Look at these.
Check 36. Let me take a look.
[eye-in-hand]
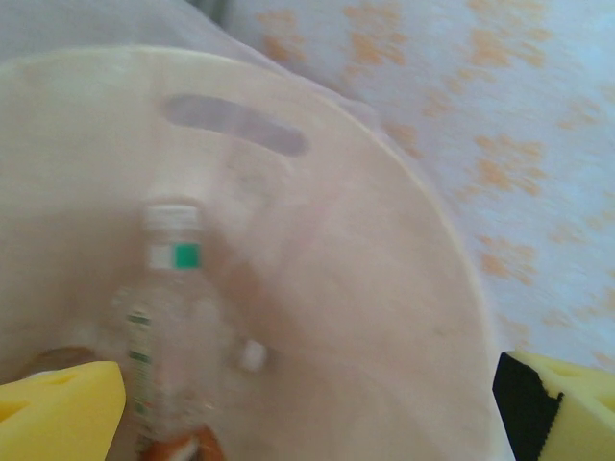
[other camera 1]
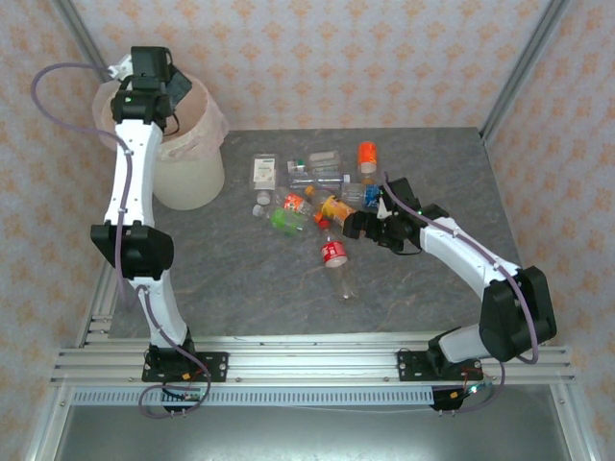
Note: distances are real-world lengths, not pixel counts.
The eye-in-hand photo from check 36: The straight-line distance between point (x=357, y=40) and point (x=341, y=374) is 10.2 in.
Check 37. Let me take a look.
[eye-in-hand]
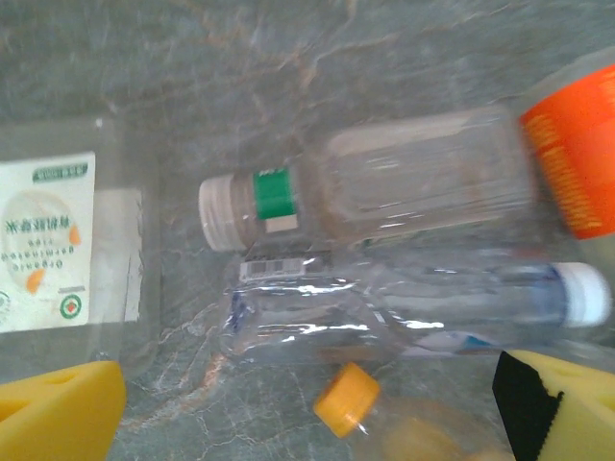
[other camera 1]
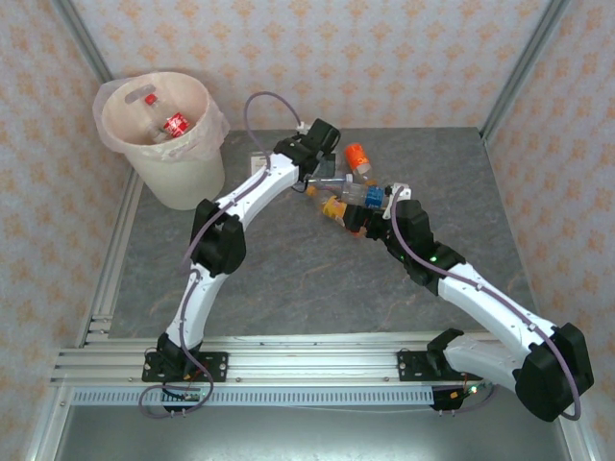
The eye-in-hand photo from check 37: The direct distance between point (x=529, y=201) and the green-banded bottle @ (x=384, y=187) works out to 2.7 in.
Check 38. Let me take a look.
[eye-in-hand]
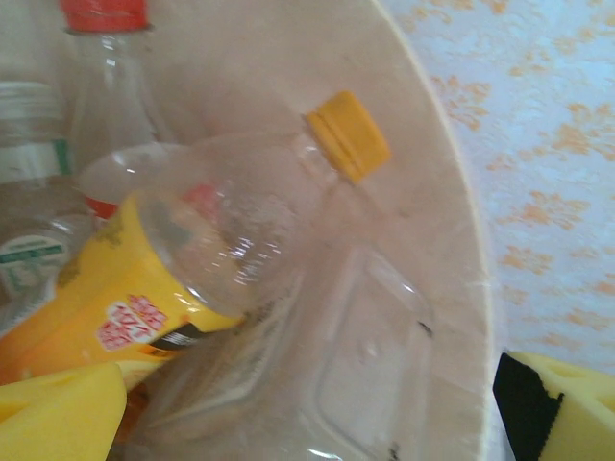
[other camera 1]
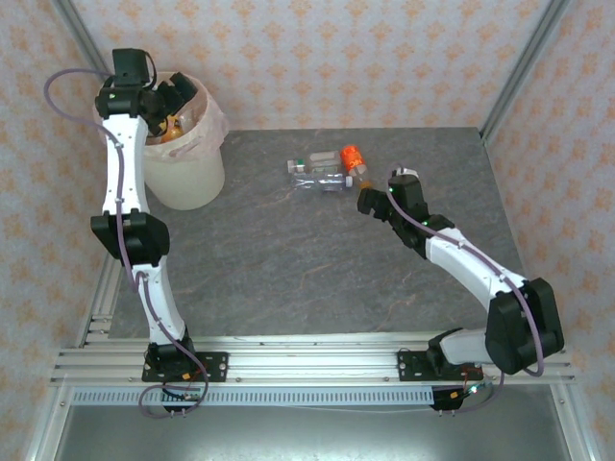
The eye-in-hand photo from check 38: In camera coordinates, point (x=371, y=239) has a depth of 6.6 in.
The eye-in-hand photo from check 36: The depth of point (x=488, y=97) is 10.4 in.
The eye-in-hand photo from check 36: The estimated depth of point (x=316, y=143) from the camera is 9.1 in.
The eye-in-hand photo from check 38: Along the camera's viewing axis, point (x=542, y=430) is 2.9 in out.
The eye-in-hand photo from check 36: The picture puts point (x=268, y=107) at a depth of 8.6 in.
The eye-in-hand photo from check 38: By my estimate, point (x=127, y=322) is 4.9 in from the camera.
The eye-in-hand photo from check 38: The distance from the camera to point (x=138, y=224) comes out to 4.8 in.
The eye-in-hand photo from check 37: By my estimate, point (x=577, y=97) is 7.1 in from the camera.
